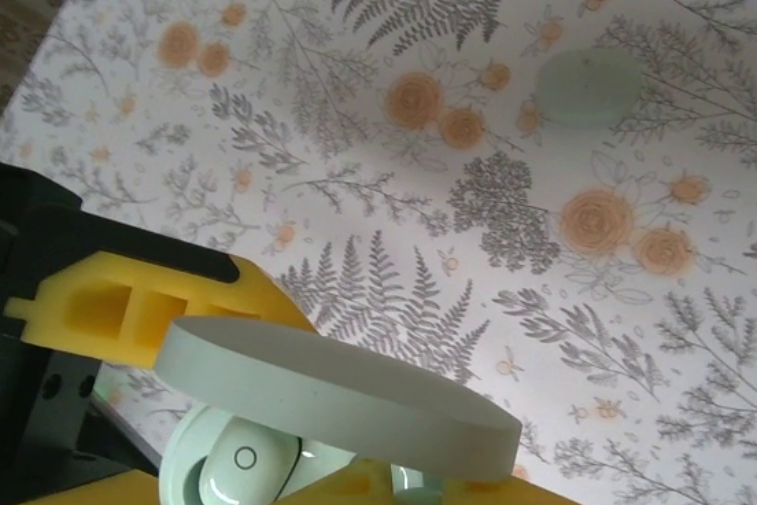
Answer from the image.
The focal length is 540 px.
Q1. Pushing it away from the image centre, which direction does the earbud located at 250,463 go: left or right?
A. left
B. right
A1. A. left

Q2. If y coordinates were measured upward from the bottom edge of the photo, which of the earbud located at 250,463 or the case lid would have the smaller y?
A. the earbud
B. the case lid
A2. A. the earbud

